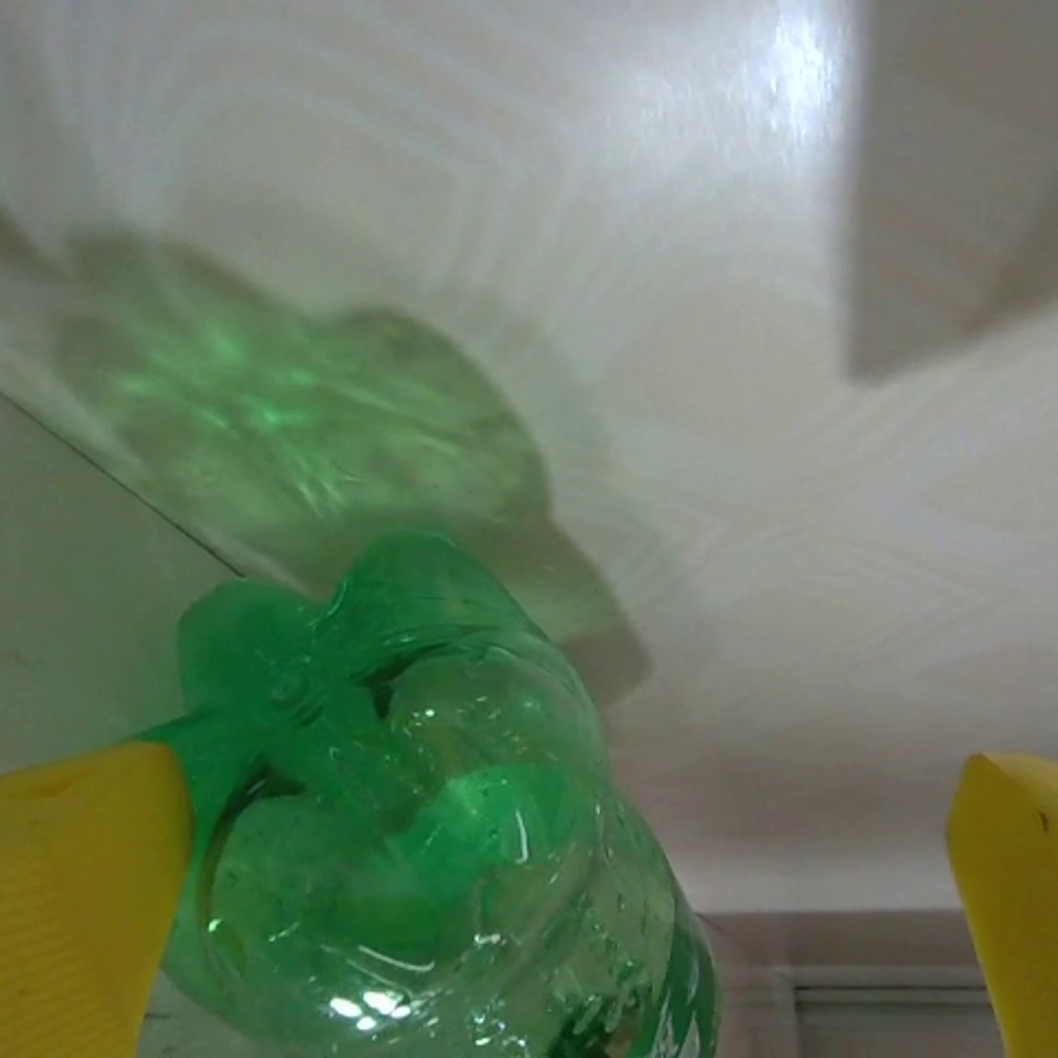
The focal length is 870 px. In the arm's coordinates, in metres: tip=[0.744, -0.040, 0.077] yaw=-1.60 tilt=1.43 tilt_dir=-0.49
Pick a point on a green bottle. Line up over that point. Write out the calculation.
Green bottle: pixel (430, 860)
Going straight down, the gripper lands at: (442, 804)
Offset right in the image ≈ 0.002 m
Offset up in the image ≈ -0.006 m
Image right, in the arm's axes = (cos(yaw), sin(yaw)) = (cos(-1.60), sin(-1.60)) = (-0.029, -1.000)
Image up, in the arm's axes = (-sin(yaw), cos(yaw)) = (1.000, -0.029)
Move = offset right × image right + offset up × image up = 0.002 × (-0.029, -1.000) + (-0.006) × (1.000, -0.029) = (-0.006, -0.002) m
New position = tip + move = (0.744, -0.040) + (-0.006, -0.002) = (0.738, -0.042) m
Distance to move = √((-0.006)² + (-0.002)²) = 0.006 m
Already lined up (within 0.02 m)? 0.006 < 0.02, so yes
